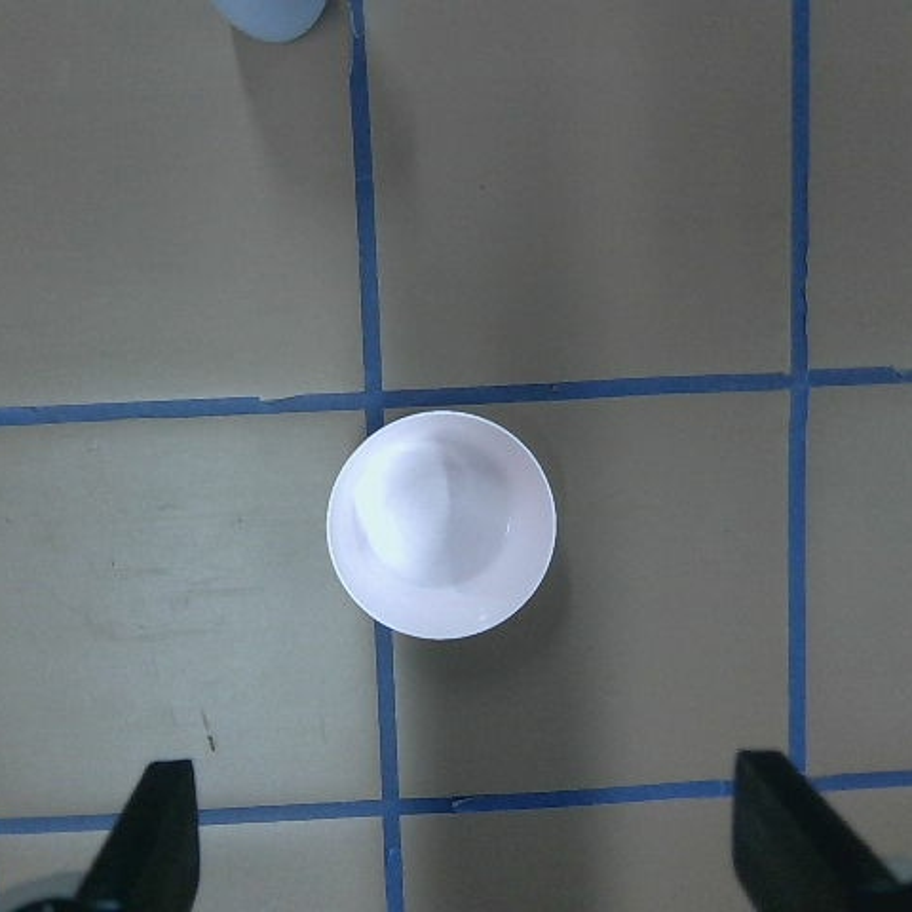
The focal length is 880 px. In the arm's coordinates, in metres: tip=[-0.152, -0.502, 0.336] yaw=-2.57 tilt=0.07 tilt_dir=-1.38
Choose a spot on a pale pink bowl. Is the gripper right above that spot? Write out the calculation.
Pale pink bowl: pixel (441, 525)
Going straight down, the gripper lands at: (402, 532)
Gap right in the image ≈ 0.023 m
Gap up in the image ≈ 0.004 m
Image right, in the arm's axes = (cos(yaw), sin(yaw)) = (cos(-2.57), sin(-2.57)) = (-0.841, -0.541)
Image up, in the arm's axes = (-sin(yaw), cos(yaw)) = (0.541, -0.841)
Move = gap right × image right + gap up × image up = 0.023 × (-0.841, -0.541) + 0.004 × (0.541, -0.841) = (-0.017, -0.016) m
New position = tip + move = (-0.152, -0.502) + (-0.017, -0.016) = (-0.169, -0.518) m
Length of the move = √((-0.017)² + (-0.016)²) = 0.023 m
Lined up (within 0.02 m)? 0.023 ≥ 0.02, so no
